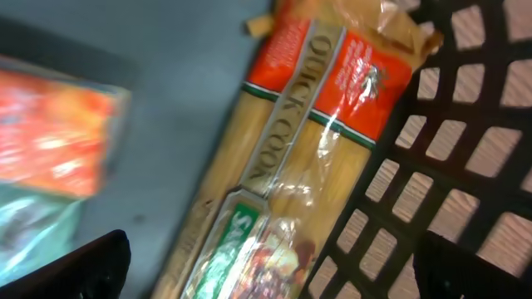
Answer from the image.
Q1. how much do we shift the wrist sideways to center the fingers on the blurred orange packet at (50, 132)
(in metres)
A1. My estimate is 0.096 m to the left.

Q2. how much do we shift the wrist sideways to center the fingers on the long pasta packet at (283, 158)
(in metres)
A2. My estimate is 0.009 m to the right.

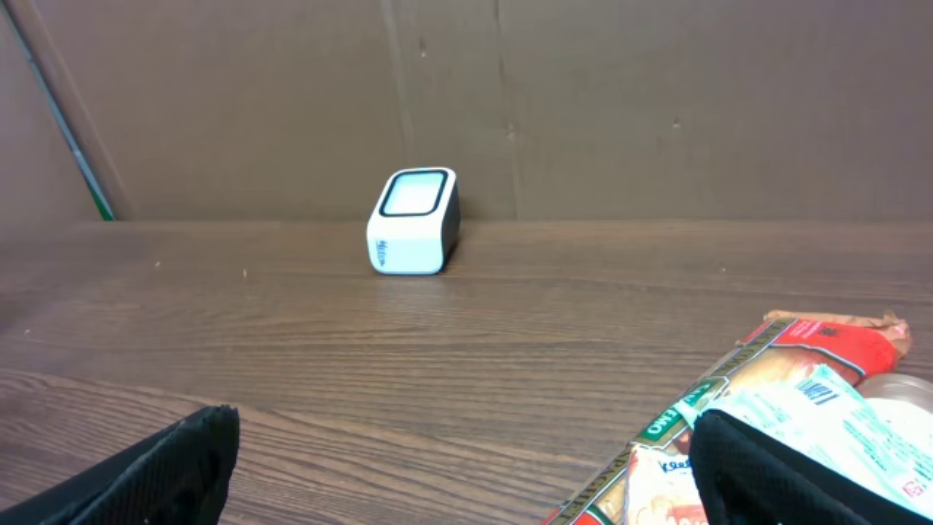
Q3. how much do we shift the wrist sideways to center the fingers on the packets at (817, 401)
(in metres)
A3. My estimate is 0.172 m to the right.

